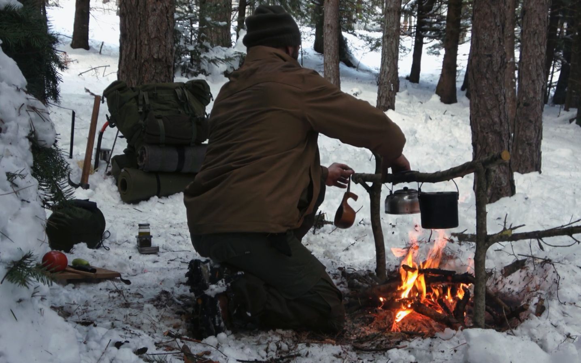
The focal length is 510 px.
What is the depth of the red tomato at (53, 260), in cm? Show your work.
Endpoints: (41, 261), (67, 261)
Physical size: about 17.4 cm
Apparent size = 67 - 41 = 26 px
Distance from the camera = focal length * physical size / apparent size = 510 * 17.4 / 26 = 341.3 cm
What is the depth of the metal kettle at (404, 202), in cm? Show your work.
Endpoints: (384, 202), (419, 202)
Physical size: about 23.0 cm
Apparent size = 419 - 384 = 35 px
Distance from the camera = focal length * physical size / apparent size = 510 * 23.0 / 35 = 335.1 cm
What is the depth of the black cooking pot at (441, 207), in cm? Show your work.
Endpoints: (419, 209), (458, 209)
Physical size: about 23.7 cm
Apparent size = 458 - 419 = 39 px
Distance from the camera = focal length * physical size / apparent size = 510 * 23.7 / 39 = 309.9 cm
